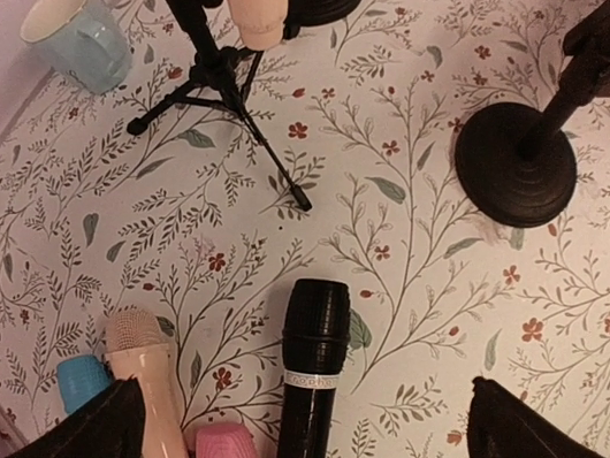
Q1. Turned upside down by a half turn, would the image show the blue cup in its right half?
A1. Yes

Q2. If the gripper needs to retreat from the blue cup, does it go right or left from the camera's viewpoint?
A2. Right

